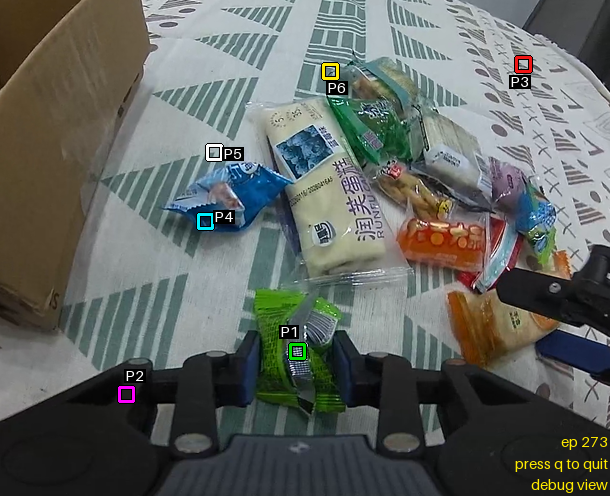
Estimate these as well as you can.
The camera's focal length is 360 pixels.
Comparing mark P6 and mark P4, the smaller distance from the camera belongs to mark P4.
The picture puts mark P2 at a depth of seven centimetres.
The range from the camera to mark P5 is twenty centimetres.
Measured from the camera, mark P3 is thirty-seven centimetres away.
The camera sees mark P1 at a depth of thirteen centimetres.
